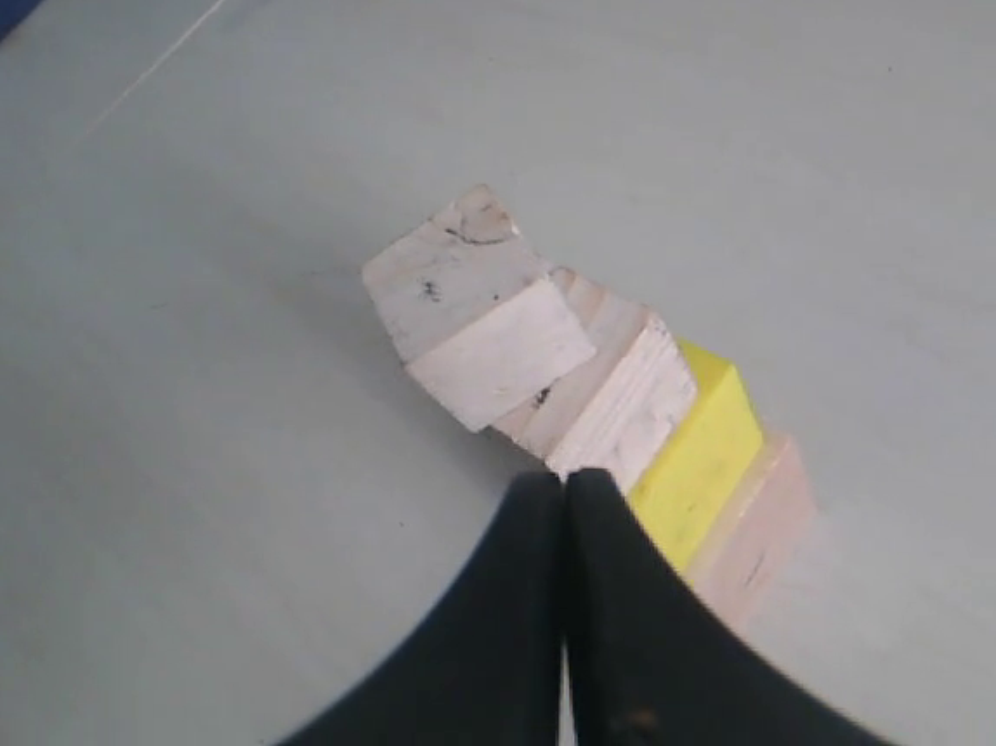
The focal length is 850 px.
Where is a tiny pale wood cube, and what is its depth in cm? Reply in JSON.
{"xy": [483, 330], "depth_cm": 20.0}
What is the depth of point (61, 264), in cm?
67.3
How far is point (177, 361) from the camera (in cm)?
56.6
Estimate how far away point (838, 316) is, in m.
0.417
